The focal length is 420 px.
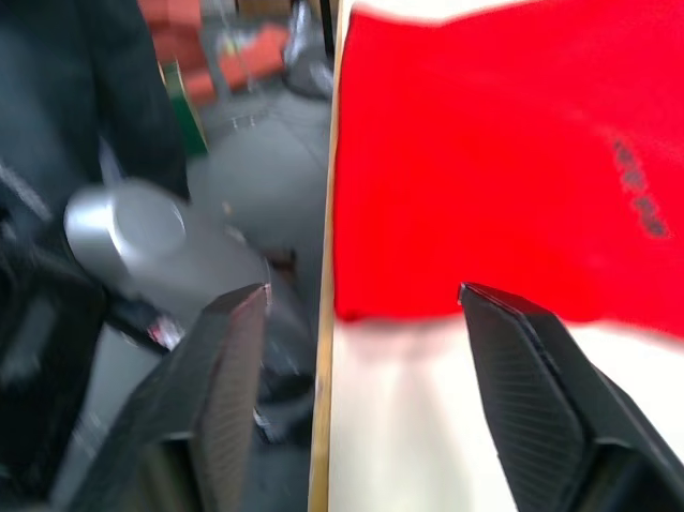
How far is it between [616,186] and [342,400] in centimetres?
14.5

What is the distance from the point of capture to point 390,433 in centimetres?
12.6

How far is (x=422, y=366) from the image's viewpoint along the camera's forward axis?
13.5 cm

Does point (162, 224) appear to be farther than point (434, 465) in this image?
Yes

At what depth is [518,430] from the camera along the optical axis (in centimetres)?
7.2

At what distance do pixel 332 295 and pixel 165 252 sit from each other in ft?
0.821

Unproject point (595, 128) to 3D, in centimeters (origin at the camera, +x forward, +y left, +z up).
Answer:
(19.3, -11.8, 6.0)

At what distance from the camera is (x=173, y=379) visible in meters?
0.063

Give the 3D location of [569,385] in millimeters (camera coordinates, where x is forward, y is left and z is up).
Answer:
(61, -33, -19)

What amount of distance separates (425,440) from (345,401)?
0.026 m

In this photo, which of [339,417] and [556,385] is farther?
[339,417]

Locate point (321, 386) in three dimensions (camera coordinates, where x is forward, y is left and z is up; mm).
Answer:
(128, 6, -39)

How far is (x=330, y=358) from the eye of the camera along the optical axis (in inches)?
5.23

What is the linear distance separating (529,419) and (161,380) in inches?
2.30

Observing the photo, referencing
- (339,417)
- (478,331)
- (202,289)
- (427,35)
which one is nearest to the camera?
(478,331)

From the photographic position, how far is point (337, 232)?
0.158 m

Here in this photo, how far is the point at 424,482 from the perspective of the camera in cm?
11.7

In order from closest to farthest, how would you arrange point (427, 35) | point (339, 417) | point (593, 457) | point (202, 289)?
point (593, 457), point (339, 417), point (427, 35), point (202, 289)

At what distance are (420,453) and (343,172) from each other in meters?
0.107

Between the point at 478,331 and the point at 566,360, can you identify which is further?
the point at 478,331

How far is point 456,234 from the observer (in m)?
0.152

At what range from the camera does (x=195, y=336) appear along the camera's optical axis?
0.233ft

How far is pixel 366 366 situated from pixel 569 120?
6.13 inches
